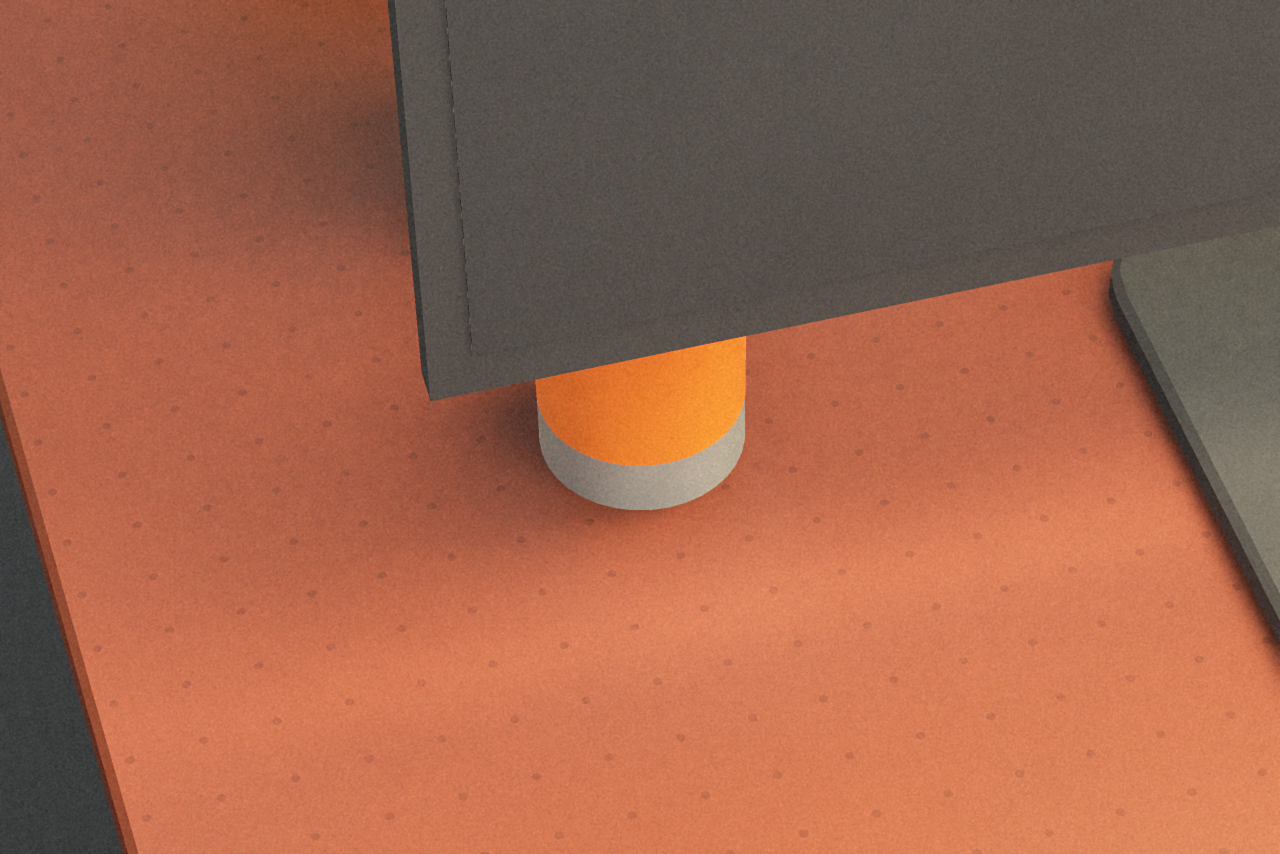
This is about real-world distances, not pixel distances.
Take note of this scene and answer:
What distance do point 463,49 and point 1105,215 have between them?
14.9 cm

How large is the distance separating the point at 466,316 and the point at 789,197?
6.6 centimetres

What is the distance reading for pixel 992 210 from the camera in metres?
0.712

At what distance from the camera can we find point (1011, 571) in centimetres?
79.5

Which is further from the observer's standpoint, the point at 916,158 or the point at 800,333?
the point at 800,333

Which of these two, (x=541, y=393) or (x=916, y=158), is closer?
(x=916, y=158)

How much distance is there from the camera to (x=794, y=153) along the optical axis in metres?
0.686

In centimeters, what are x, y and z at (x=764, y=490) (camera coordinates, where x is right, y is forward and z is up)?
(2.8, 81.2, -1.4)

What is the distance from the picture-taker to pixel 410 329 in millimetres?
849

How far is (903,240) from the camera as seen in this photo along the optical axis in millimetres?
712

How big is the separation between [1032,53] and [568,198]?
0.093 m

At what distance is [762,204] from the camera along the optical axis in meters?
0.694

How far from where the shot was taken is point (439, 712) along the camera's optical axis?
771 millimetres

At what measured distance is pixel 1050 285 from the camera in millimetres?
855

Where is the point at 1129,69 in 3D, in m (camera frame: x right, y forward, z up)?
(0.094, 0.694, 0.069)

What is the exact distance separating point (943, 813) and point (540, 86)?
189 millimetres

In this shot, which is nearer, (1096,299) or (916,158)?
(916,158)

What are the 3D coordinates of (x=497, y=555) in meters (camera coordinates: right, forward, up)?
(-0.032, 0.801, -0.029)

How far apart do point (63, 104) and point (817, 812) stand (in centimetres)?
28.8

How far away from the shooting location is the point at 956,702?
2.527 ft

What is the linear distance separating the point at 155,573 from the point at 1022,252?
21.0 centimetres
